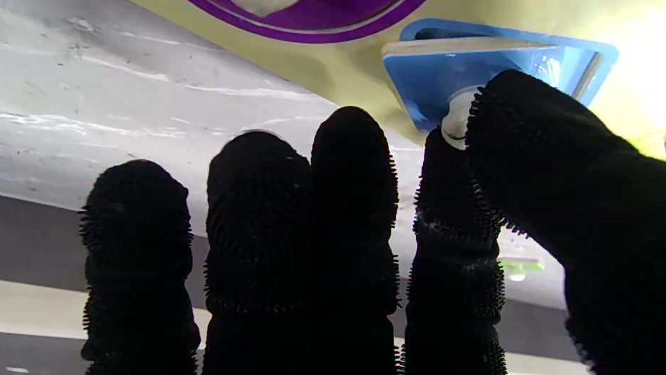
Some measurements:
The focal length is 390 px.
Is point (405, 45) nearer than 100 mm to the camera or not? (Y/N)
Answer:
Y.
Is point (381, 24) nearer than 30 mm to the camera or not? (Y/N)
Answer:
N.
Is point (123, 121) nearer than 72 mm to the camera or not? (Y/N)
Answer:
N.
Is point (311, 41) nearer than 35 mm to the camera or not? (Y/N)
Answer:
N.
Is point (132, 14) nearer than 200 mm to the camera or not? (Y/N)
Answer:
Y.
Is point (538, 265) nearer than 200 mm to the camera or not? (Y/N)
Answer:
N.
